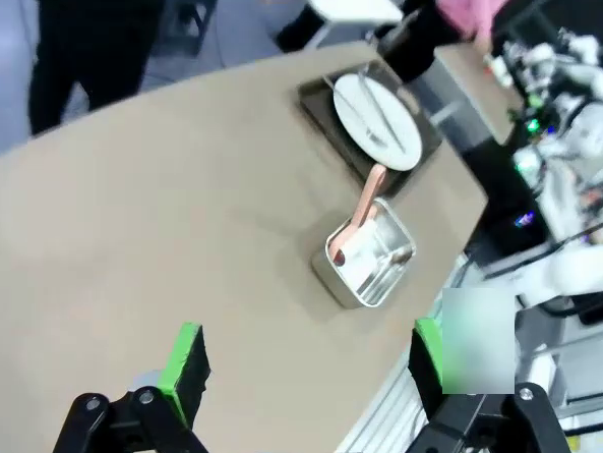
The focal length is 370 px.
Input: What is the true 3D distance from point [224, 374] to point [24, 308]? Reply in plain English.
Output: ~0.256 m
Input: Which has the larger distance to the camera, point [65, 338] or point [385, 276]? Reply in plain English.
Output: Point [385, 276] sits farther back.
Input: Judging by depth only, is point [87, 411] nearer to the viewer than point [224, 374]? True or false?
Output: True
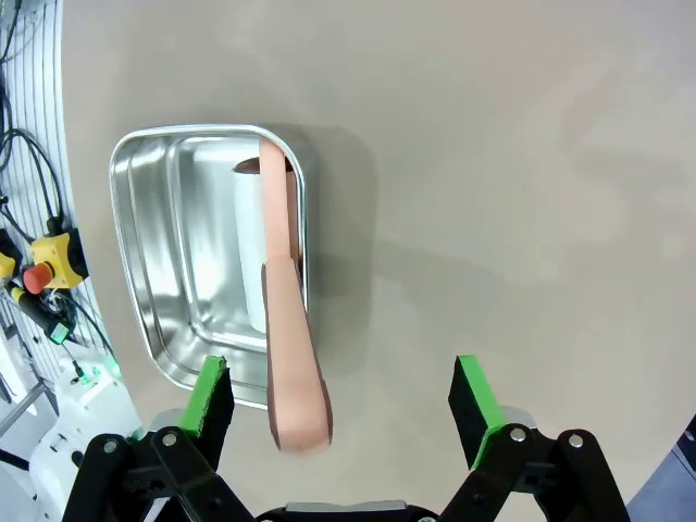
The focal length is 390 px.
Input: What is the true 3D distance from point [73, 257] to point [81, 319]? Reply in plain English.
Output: ~0.156 m
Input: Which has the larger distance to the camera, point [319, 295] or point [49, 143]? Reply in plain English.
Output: Point [49, 143] sits farther back.
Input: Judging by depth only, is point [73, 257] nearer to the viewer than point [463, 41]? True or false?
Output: False
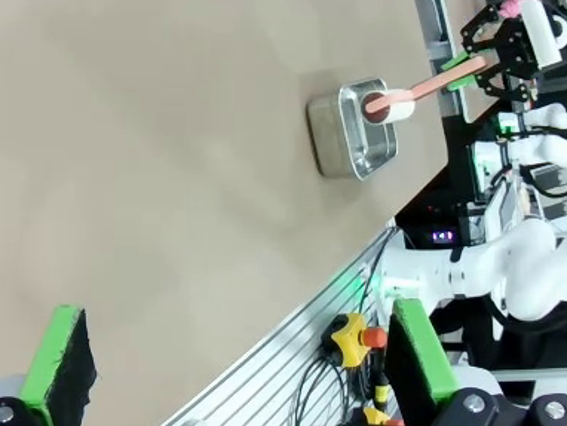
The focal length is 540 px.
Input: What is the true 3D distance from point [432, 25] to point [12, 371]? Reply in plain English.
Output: ~2.178 m
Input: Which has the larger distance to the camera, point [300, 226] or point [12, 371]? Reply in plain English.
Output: Point [300, 226] sits farther back.
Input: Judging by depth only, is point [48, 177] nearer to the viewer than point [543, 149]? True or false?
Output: True
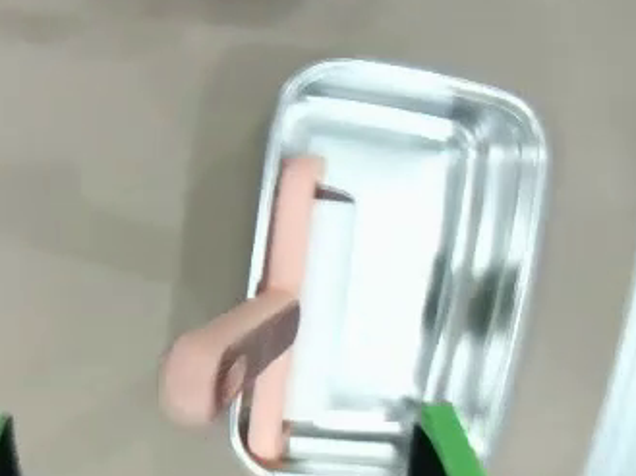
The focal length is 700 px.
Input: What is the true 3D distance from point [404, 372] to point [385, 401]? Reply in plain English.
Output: ~0.019 m
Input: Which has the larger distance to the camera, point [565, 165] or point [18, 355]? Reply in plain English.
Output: Point [565, 165] sits farther back.
